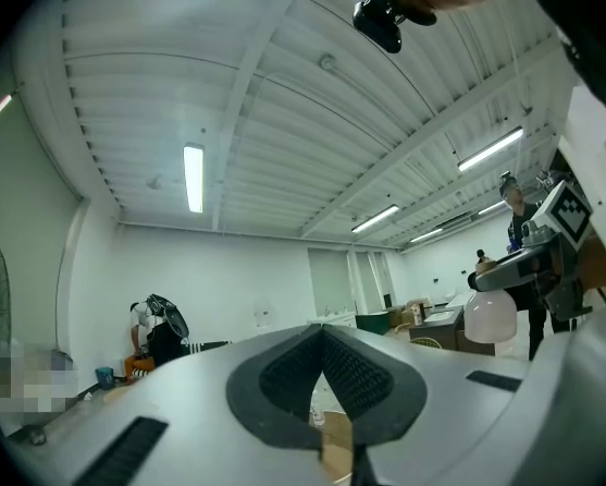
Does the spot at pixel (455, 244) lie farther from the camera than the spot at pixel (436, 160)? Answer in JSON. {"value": true}
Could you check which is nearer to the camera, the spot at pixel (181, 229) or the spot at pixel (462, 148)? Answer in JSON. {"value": "spot at pixel (462, 148)"}
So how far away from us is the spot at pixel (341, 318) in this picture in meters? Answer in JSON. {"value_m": 3.44}
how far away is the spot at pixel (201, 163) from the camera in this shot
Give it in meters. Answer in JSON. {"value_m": 1.41}
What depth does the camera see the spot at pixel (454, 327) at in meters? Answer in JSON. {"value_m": 1.08}
